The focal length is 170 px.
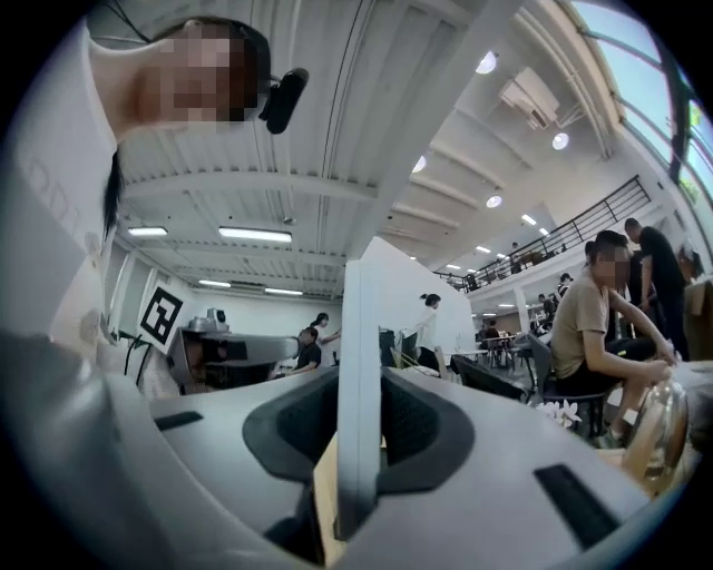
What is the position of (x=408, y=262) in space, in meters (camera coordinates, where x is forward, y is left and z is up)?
(4.362, -1.305, 0.602)

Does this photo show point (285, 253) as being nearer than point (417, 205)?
Yes

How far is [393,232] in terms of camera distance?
266.39 inches

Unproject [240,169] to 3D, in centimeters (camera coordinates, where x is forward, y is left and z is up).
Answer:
(151.1, 140.3, 135.7)

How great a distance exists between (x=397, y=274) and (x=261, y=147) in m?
3.538

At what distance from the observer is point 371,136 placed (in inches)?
51.34

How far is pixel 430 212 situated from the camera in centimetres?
607.3

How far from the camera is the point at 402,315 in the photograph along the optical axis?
369.0 centimetres

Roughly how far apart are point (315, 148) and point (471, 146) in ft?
15.663

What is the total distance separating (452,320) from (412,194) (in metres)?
4.348

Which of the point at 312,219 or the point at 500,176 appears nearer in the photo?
the point at 312,219

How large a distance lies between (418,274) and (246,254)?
4.151m

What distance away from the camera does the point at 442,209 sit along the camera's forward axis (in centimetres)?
589.4

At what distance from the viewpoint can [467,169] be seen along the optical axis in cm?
418.6

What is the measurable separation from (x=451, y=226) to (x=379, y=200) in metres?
6.173

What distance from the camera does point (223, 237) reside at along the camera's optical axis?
2751 mm

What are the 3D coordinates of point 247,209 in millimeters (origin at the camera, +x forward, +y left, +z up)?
(2162, 1687, 1138)

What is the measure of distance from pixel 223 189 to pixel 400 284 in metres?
3.825

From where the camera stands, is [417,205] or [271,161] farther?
[417,205]

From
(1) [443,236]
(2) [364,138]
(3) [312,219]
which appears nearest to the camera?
(2) [364,138]

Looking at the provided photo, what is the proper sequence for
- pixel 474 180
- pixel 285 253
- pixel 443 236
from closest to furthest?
pixel 285 253
pixel 474 180
pixel 443 236

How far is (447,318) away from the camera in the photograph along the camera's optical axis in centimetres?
420.9

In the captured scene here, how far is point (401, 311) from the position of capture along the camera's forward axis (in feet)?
12.203
